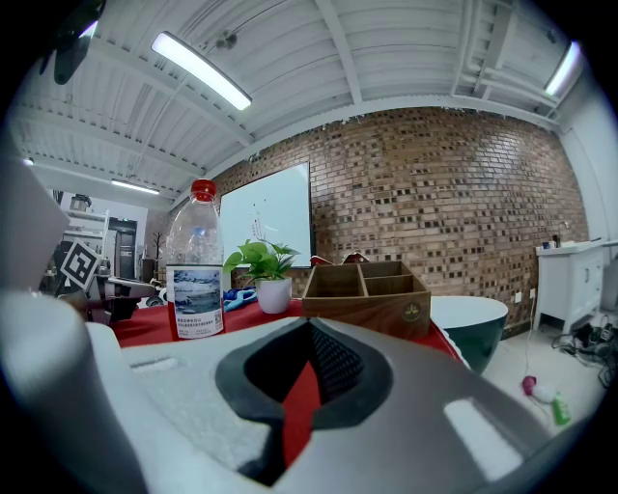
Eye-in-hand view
Operator: Which one's nearer, the spot at pixel [227, 143] or the spot at pixel [418, 151]?
Robot: the spot at pixel [418, 151]
Operator: Which one's nearer, the spot at pixel [263, 185] or the spot at pixel [439, 279]?
Robot: the spot at pixel [439, 279]
Operator: Which one's nearer, the spot at pixel [439, 257] or the spot at pixel [303, 279]?
Robot: the spot at pixel [439, 257]
Operator: Can you tell how far the spot at pixel [437, 197] is from the camera?
Robot: ~0.988m
Operator: Checking: how far is the spot at pixel [263, 185] from the spot at pixel [418, 151]?
Robot: ~1.559m
Operator: If you measured straight from the spot at pixel [437, 197] to the spot at pixel [227, 143] with a ruler, what would you get?
Robot: ~3.123m
Operator: I'm wondering how far the spot at pixel [303, 279] is from the spot at pixel [439, 257].
Robot: ~1.244m
